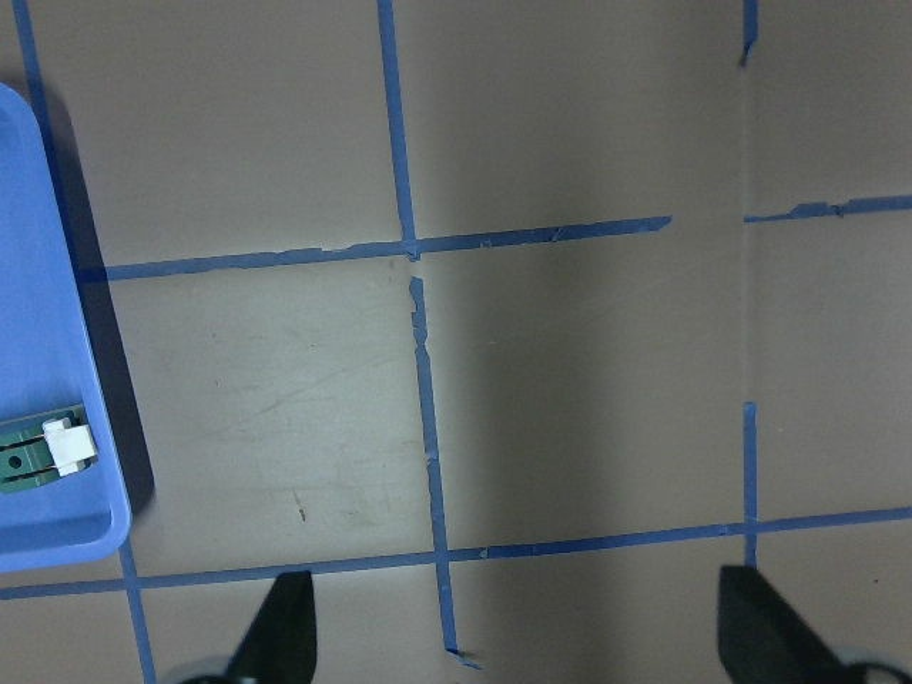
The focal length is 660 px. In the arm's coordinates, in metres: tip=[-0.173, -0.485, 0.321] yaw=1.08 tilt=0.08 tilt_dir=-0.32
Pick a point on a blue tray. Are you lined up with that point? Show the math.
Blue tray: pixel (37, 284)
Spot straight below the gripper: (470, 341)
Gap right in the picture ≈ -0.308 m
Gap up in the picture ≈ 0.045 m
Picture right, in the arm's axes = (cos(yaw), sin(yaw)) = (cos(1.08), sin(1.08)) = (0.471, 0.882)
Picture up, in the arm's axes = (-sin(yaw), cos(yaw)) = (-0.882, 0.471)
Move = gap right × picture right + gap up × picture up = -0.308 × (0.471, 0.882) + 0.045 × (-0.882, 0.471) = (-0.185, -0.250) m
Target = tip + move = (-0.173, -0.485) + (-0.185, -0.250) = (-0.358, -0.735) m
Length of the move = √((-0.185)² + (-0.250)²) = 0.311 m
Lined up (within 0.02 m)? 0.311 ≥ 0.02, so no
